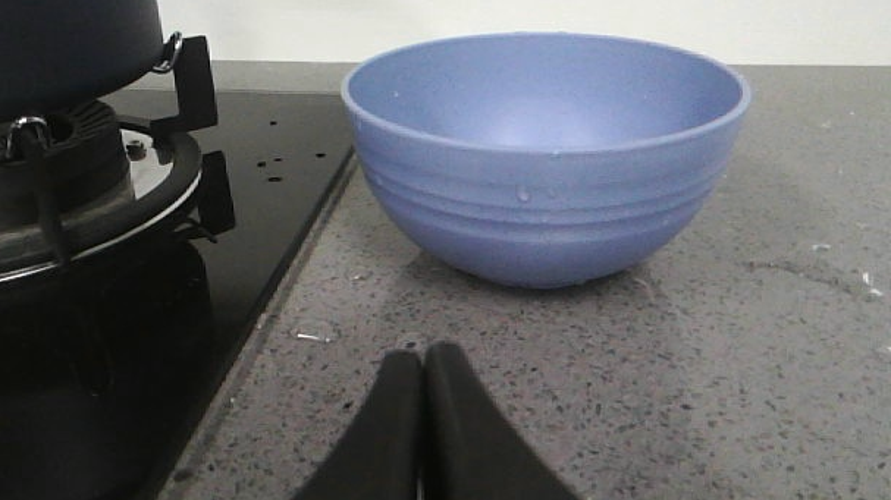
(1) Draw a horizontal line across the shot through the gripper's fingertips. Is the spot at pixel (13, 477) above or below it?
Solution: In the shot, the spot at pixel (13, 477) is below the gripper's fingertips.
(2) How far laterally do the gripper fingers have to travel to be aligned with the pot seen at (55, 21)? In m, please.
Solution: 0.134 m to the left.
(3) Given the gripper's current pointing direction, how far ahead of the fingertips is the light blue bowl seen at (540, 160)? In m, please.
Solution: 0.101 m more.
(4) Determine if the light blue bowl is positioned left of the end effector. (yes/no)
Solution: No.
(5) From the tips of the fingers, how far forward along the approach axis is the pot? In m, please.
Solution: The pot is 0.174 m ahead.
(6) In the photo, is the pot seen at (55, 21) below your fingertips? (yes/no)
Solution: No.
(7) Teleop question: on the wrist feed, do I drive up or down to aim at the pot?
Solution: Looks like up.
